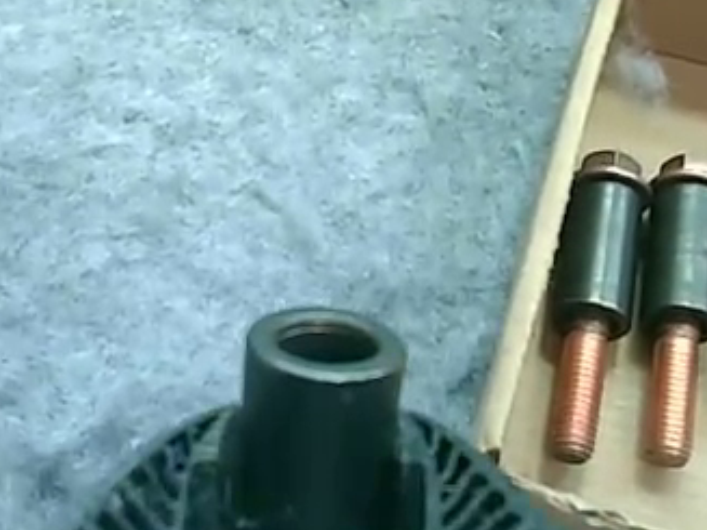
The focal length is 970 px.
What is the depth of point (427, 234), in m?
0.24
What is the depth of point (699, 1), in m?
0.25
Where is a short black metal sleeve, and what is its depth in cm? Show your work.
Location: (308, 448)
Opposite edges: (221, 456), (381, 484)
Span in the image = √((381 − 221)² + (484 − 456)²) = 162 px
Physical span ≈ 2.0 cm
Depth = focal length × physical span / span in the image = 970 × 2.0 / 162 = 12.0 cm
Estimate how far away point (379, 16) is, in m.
0.28
